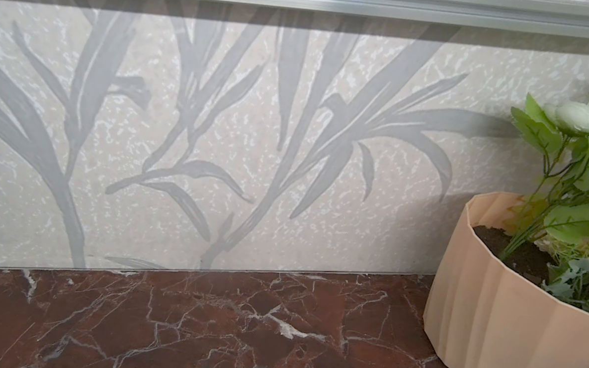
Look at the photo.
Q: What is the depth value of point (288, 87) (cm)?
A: 42.8 cm.
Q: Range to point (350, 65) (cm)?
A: 43.5 cm.
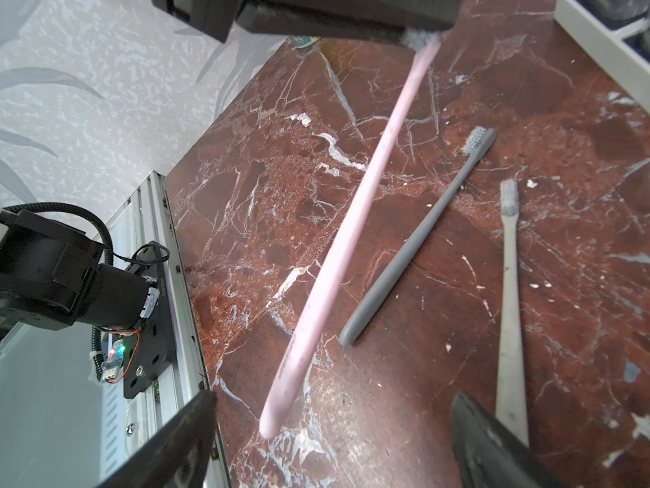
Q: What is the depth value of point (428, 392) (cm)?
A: 16.1 cm.
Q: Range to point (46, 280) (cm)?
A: 24.3 cm.
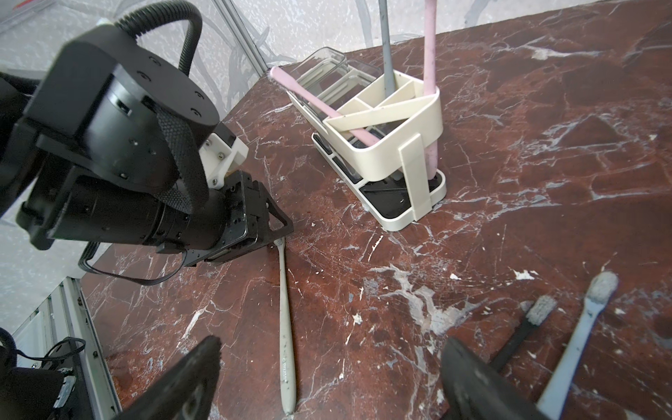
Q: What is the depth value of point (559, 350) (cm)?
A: 16.1 cm.
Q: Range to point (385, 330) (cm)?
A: 21.1 cm.
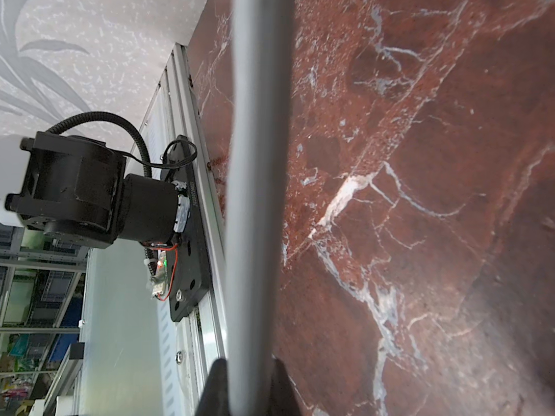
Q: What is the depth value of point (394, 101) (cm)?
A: 17.9 cm.
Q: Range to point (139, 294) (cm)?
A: 45.0 cm.
